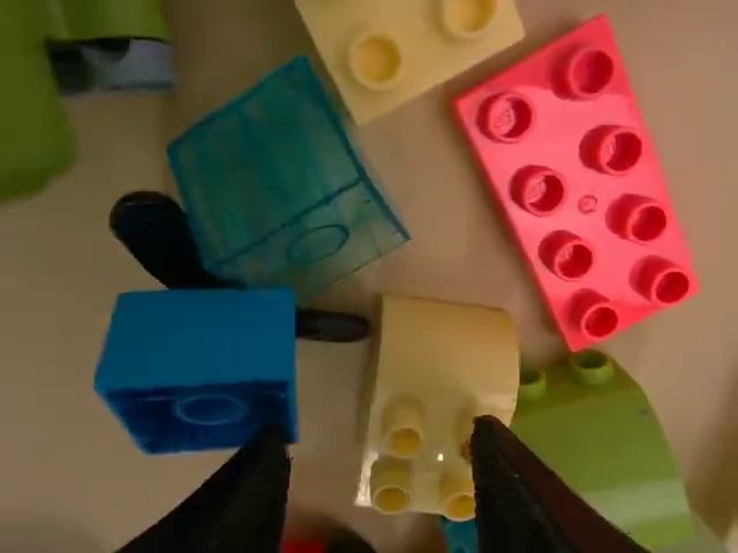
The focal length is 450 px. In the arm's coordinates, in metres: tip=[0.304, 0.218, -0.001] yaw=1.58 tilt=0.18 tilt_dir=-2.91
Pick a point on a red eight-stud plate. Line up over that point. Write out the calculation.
Red eight-stud plate: pixel (584, 184)
Going straight down, the gripper lands at: (381, 444)
Gap right in the image: about 0.040 m
Gap up in the image: about 0.053 m
Image right, in the arm's axes = (cos(yaw), sin(yaw)) = (cos(1.58), sin(1.58)) = (-0.009, 1.000)
Image up, in the arm's axes = (-sin(yaw), cos(yaw)) = (-1.000, -0.009)
Move = gap right * image right + gap up * image up = 0.040 * (-0.009, 1.000) + 0.053 * (-1.000, -0.009) = (-0.053, 0.040) m
Goal = tip + move = (0.304, 0.218) + (-0.053, 0.040) = (0.251, 0.258) m
Distance to move = sqrt((-0.053)^2 + 0.040^2) = 0.066 m
Lined up before moving (within 0.02 m)? 0.066 >= 0.02, so no
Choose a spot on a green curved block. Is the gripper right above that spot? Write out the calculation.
Green curved block: pixel (611, 444)
Going straight down, the gripper lands at: (381, 444)
Gap right in the image: about 0.050 m
Gap up in the image: about -0.003 m
Image right, in the arm's axes = (cos(yaw), sin(yaw)) = (cos(1.58), sin(1.58)) = (-0.009, 1.000)
Image up, in the arm's axes = (-sin(yaw), cos(yaw)) = (-1.000, -0.009)
Move = gap right * image right + gap up * image up = 0.050 * (-0.009, 1.000) + (-0.003) * (-1.000, -0.009) = (0.003, 0.050) m
Goal = tip + move = (0.304, 0.218) + (0.003, 0.050) = (0.307, 0.268) m
Distance to move = sqrt(0.003^2 + 0.050^2) = 0.050 m
Lined up (within 0.02 m)? 0.050 >= 0.02, so no
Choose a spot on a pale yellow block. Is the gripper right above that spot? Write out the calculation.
Pale yellow block: pixel (449, 358)
Going straight down, the gripper lands at: (381, 444)
Gap right in the image: about 0.014 m
Gap up in the image: about 0.017 m
Image right, in the arm's axes = (cos(yaw), sin(yaw)) = (cos(1.58), sin(1.58)) = (-0.009, 1.000)
Image up, in the arm's axes = (-sin(yaw), cos(yaw)) = (-1.000, -0.009)
Move = gap right * image right + gap up * image up = 0.014 * (-0.009, 1.000) + 0.017 * (-1.000, -0.009) = (-0.017, 0.014) m
Goal = tip + move = (0.304, 0.218) + (-0.017, 0.014) = (0.287, 0.232) m
Distance to move = sqrt((-0.017)^2 + 0.014^2) = 0.022 m
Lined up (within 0.02 m)? 0.022 >= 0.02, so no
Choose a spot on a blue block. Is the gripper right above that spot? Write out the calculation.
Blue block: pixel (198, 365)
Going straight down, the gripper lands at: (381, 444)
Gap right in the image: about -0.032 m
Gap up in the image: about 0.023 m
Image right, in the arm's axes = (cos(yaw), sin(yaw)) = (cos(1.58), sin(1.58)) = (-0.009, 1.000)
Image up, in the arm's axes = (-sin(yaw), cos(yaw)) = (-1.000, -0.009)
Move = gap right * image right + gap up * image up = -0.032 * (-0.009, 1.000) + 0.023 * (-1.000, -0.009) = (-0.023, -0.032) m
Goal = tip + move = (0.304, 0.218) + (-0.023, -0.032) = (0.281, 0.186) m
Distance to move = sqrt((-0.023)^2 + (-0.032)^2) = 0.039 m
Lined up (within 0.02 m)? 0.039 >= 0.02, so no
